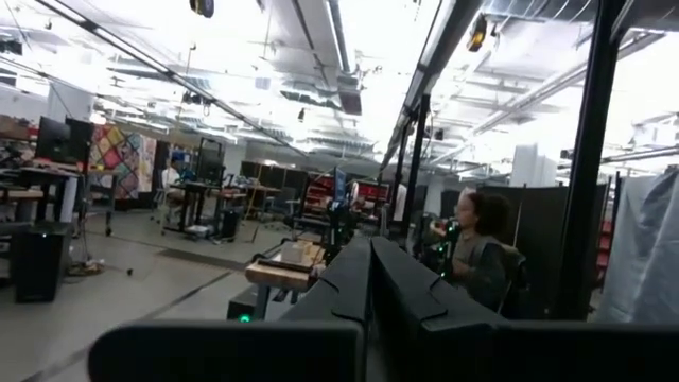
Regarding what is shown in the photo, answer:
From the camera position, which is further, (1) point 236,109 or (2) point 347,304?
(1) point 236,109

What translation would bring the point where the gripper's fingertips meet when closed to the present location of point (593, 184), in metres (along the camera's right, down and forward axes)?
(0.450, -0.037, 0.511)

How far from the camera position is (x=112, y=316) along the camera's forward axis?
2.70m

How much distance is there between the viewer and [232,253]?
500.9 centimetres

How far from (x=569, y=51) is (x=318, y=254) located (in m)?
3.03

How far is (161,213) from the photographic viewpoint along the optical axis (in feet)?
19.54

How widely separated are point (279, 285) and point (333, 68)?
3.67 m

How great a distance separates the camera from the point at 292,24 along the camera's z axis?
376.9 cm

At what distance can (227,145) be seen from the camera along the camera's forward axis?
5.87m

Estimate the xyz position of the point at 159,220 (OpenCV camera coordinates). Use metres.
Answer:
(-3.245, 0.470, 6.089)

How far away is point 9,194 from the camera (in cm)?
288.5

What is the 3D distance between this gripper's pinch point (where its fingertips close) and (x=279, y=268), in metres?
1.80

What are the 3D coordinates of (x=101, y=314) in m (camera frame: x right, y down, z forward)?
(-1.901, 0.956, 2.686)

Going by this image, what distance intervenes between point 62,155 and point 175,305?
2.23m

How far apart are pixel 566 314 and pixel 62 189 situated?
475.2cm

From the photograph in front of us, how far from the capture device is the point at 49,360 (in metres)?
2.04

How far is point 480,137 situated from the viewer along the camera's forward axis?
5.13 meters

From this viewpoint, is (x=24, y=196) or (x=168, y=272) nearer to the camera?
(x=24, y=196)

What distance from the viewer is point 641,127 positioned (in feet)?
13.63

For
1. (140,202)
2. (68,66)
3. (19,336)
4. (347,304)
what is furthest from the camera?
(140,202)

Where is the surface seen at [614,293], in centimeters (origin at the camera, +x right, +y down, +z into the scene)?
(193.0, 70.4, 239.7)

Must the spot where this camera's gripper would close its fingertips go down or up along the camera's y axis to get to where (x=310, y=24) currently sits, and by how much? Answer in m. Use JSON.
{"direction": "up", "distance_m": 1.842}

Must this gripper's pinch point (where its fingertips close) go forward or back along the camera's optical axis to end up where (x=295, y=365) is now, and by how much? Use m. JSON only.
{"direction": "back", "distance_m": 0.074}

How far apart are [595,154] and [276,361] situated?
2.471 feet

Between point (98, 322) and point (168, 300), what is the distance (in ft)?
2.08

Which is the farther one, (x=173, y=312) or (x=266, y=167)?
(x=266, y=167)

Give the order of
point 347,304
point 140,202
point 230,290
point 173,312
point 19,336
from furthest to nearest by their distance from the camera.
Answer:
point 140,202
point 230,290
point 173,312
point 19,336
point 347,304
